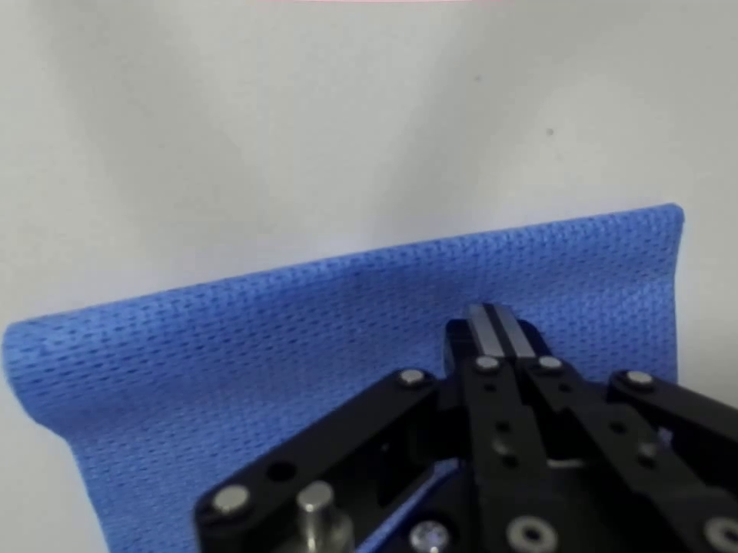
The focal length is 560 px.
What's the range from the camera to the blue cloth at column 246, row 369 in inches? 6.6 inches
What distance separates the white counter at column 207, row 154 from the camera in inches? 5.8 inches
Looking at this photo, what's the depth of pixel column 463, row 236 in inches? 6.5 inches
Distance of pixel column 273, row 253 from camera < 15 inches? yes
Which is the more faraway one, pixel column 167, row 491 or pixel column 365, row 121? pixel column 167, row 491
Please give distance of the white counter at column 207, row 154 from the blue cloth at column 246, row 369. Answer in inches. 2.5 inches
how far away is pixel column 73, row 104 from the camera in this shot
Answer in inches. 5.4 inches
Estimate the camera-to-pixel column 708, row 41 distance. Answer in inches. 6.3 inches
